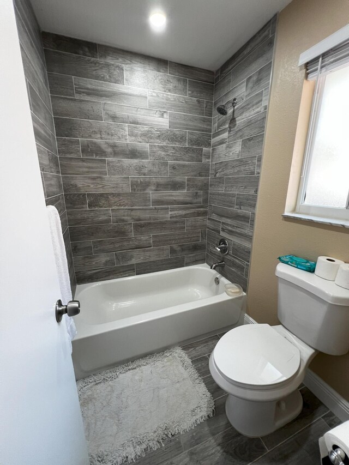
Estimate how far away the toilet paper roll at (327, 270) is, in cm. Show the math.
Endpoints: (315, 264), (337, 271)
True size ≈ 13.3 cm
Apparent size = √((337 − 315)² + (271 − 264)²) = 23 px
Focal length ≈ 190 px
Distance from the camera = focal length × true size ÷ apparent size = 190 × 13.3 ÷ 23 = 109.9 cm
